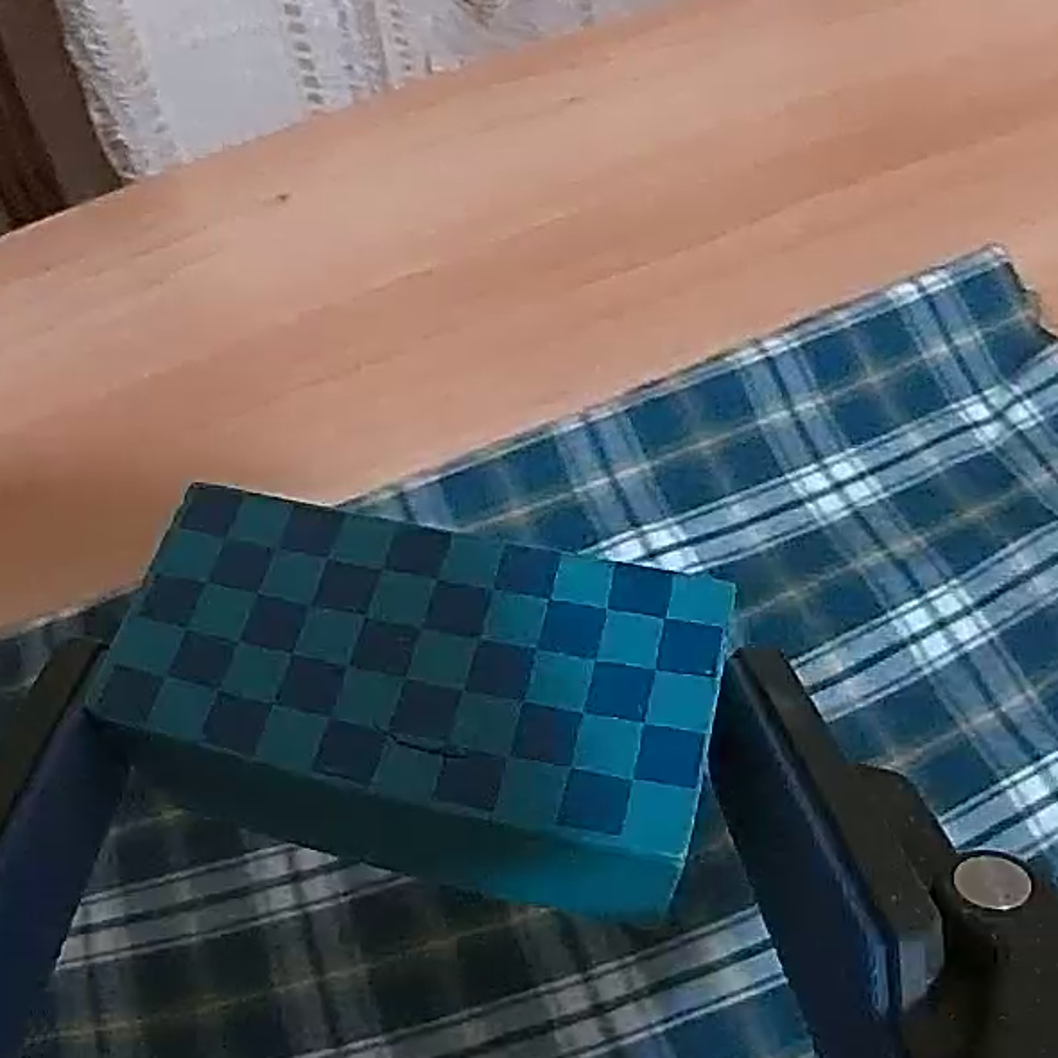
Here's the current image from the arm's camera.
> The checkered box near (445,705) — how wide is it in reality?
3.3 centimetres
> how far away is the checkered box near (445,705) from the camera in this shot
9.7 centimetres
